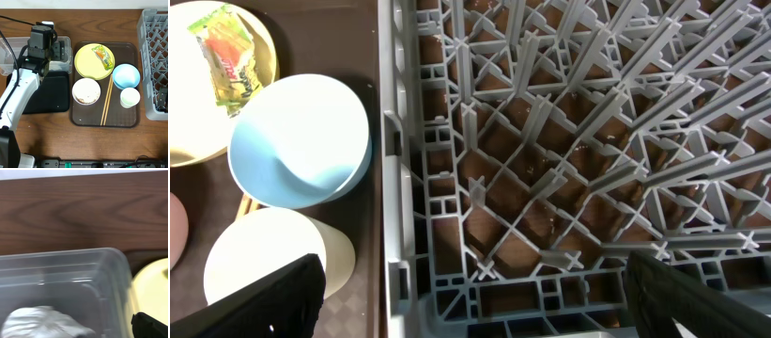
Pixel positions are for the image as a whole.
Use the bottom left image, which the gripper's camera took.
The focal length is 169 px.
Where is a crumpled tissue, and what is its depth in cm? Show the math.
Pixel: (43, 330)
Edge pixels: (1, 331), (94, 331)
Size in the image = 94 - 1 = 93 px
True size ~ 13.3 cm
Depth = focal length * true size / size in the image = 169 * 13.3 / 93 = 24.2 cm
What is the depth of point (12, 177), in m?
0.364
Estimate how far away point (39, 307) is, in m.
0.240
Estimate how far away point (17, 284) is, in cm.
27.7
